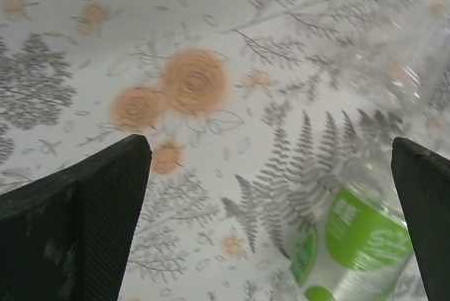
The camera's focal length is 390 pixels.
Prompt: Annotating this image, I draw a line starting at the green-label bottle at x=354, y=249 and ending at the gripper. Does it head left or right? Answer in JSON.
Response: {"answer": "left"}

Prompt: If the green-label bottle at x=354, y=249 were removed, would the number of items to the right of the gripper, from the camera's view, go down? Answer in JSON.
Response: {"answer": "yes"}

